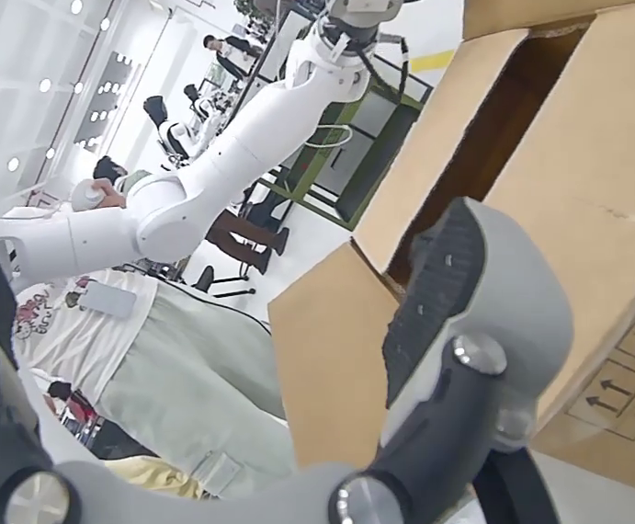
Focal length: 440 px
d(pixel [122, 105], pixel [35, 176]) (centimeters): 174.9
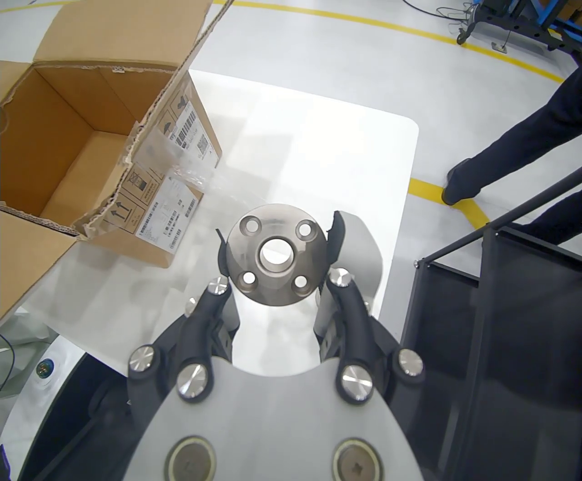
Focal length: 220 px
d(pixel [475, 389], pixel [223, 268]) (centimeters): 62.6
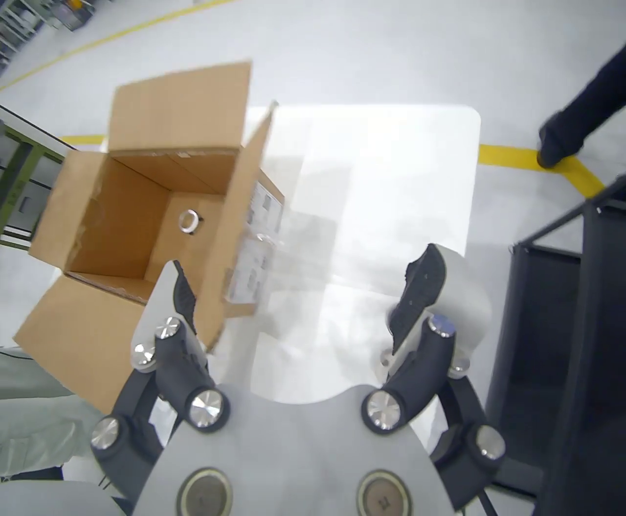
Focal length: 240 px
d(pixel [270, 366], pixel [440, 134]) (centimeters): 50.4
